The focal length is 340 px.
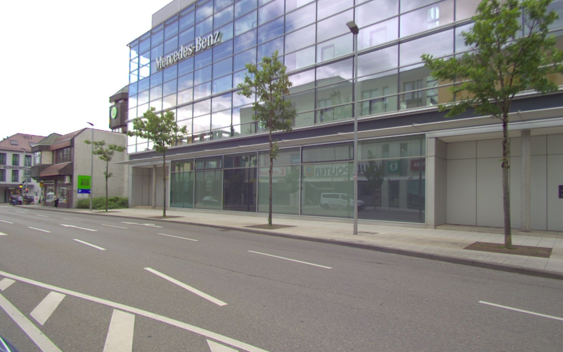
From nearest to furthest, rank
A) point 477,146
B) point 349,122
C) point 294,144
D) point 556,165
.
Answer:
point 556,165, point 477,146, point 349,122, point 294,144

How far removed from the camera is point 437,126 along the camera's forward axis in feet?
47.2

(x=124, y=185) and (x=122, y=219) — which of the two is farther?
(x=124, y=185)

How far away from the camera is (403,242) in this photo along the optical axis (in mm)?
10589

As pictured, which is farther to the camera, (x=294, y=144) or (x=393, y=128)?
(x=294, y=144)

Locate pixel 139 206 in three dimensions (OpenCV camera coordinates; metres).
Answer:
(-14.33, 3.02, 33.57)

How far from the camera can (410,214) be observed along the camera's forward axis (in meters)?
15.6

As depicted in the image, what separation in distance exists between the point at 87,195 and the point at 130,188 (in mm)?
7782

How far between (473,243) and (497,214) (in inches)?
232

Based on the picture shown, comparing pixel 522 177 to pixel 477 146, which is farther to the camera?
pixel 477 146

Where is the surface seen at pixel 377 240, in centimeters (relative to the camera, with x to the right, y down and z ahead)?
(323, 209, 1127)

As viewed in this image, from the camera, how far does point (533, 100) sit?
1287cm

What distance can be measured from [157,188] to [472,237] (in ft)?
96.9

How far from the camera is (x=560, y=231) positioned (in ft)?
41.4

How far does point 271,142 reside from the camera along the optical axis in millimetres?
19398

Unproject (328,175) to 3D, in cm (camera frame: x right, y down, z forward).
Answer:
(262, -1, 1900)

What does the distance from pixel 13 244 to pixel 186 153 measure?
1609 centimetres

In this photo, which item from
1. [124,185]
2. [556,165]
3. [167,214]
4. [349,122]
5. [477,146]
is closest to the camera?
[556,165]

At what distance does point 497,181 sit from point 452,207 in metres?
2.15

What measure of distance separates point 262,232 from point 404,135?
842 centimetres

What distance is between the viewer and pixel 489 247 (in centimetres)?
981

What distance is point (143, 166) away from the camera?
33.6 meters

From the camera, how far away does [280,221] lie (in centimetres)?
1851
